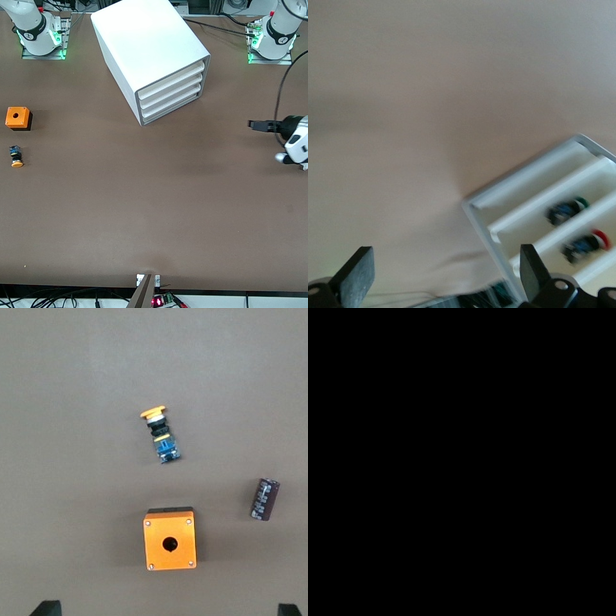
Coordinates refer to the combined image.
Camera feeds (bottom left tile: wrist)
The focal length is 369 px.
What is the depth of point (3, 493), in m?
0.572
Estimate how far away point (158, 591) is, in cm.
60.7
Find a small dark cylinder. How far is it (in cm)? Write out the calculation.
Position in the image: (264, 499)
Edge pixels: (258, 519), (270, 480)
Size in the image = √((270 − 258)² + (519 − 480)²) = 41 px
Real size ≈ 6.3 cm
Depth = focal length × real size / size in the image = 369 × 6.3 / 41 = 56.7 cm
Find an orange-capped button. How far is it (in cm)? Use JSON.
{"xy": [161, 436], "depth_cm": 52.9}
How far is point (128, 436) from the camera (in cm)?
56.0
